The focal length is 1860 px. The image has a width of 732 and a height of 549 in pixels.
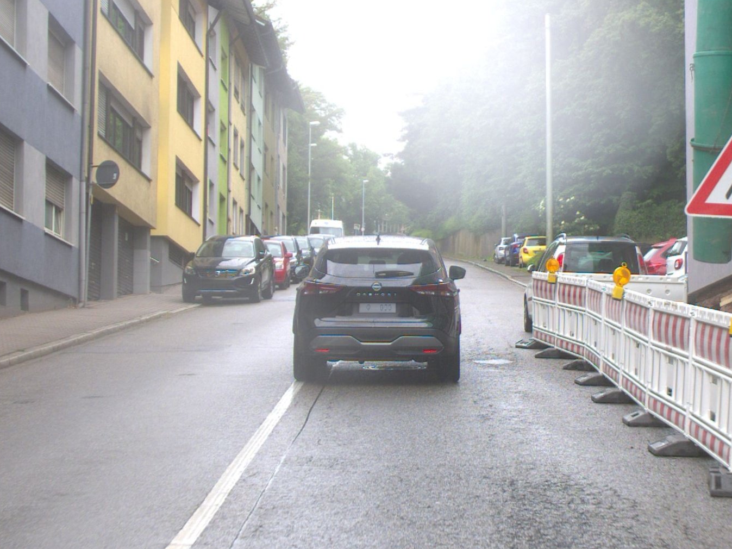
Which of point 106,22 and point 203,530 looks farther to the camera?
point 106,22

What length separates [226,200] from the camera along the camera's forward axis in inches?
2576

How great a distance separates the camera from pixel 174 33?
1985 inches

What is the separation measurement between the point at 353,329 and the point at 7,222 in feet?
42.8

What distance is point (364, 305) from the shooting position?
19.0 metres

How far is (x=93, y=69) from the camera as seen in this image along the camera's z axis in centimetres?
3905

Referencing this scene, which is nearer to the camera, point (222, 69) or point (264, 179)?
point (222, 69)

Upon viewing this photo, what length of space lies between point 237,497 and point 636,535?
2565mm

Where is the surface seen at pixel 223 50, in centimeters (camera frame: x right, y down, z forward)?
(-468, -729, 6119)

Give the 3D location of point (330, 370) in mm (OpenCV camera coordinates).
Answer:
(-384, 1026, 20051)

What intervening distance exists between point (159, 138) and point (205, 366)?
90.0 ft

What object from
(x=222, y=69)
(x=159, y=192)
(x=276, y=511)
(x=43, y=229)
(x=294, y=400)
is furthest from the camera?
(x=222, y=69)

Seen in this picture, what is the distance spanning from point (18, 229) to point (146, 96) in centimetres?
1461

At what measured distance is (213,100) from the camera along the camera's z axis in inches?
2389

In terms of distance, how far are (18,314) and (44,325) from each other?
192cm

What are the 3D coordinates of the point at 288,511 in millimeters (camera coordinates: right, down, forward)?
(-457, 1393, 11022)

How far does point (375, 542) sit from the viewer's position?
9.76m

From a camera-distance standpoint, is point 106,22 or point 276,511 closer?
point 276,511

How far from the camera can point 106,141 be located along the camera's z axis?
39.9 meters

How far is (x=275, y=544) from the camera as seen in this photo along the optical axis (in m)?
9.83

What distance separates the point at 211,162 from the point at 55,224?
946 inches

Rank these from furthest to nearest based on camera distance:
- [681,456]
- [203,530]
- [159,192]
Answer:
[159,192] > [681,456] > [203,530]

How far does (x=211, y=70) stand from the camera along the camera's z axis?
2317 inches
